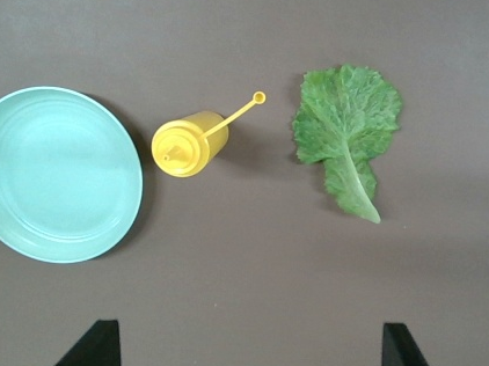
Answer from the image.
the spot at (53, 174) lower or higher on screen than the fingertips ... higher
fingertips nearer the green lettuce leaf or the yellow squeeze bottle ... the yellow squeeze bottle
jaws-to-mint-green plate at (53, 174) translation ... left: 24.8 centimeters, then up: 1.5 centimeters, then forward: 34.9 centimeters
